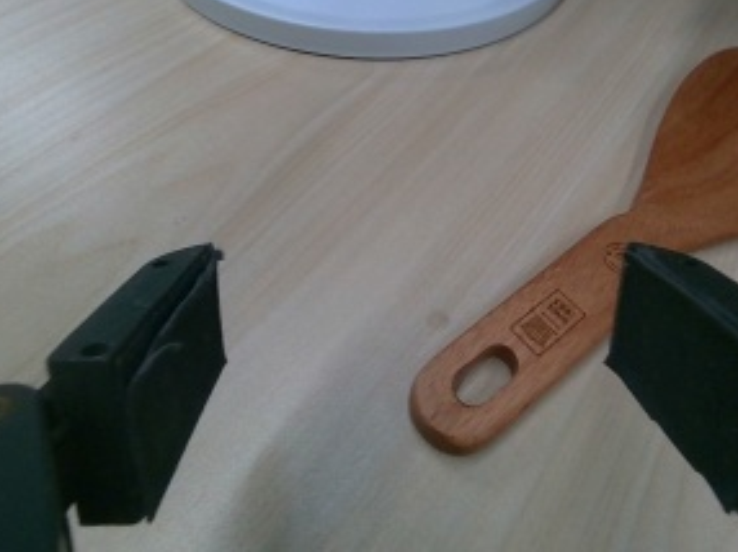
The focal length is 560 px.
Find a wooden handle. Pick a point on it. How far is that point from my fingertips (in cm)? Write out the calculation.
Where the fingertips would meet: at (411, 279), depth ≈ 11.4 cm
Wooden handle: at (548, 326), depth ≈ 15.4 cm
Ahead = object depth - fingertip depth = 15.4 - 11.4 = 4.0 cm
Right of the fingertips ≈ 4.1 cm
Down from the fingertips ≈ 1.6 cm
Total distance = √(ahead² + right² + down²) = √(4.0² + 4.1² + 1.6²) = 5.9 cm
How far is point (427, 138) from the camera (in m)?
0.202
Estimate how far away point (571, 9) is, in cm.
25.5
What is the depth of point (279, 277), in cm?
16.6
